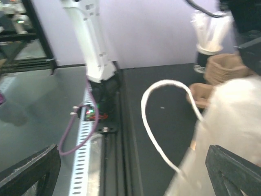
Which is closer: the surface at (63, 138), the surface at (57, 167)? the surface at (57, 167)
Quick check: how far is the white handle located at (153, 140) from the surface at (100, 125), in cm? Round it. about 17 centimeters
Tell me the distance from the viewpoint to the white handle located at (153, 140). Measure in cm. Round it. about 46 centimeters
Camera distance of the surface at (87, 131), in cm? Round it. about 49 centimeters
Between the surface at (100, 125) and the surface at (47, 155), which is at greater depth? the surface at (100, 125)
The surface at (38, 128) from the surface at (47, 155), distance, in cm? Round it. about 50 centimeters
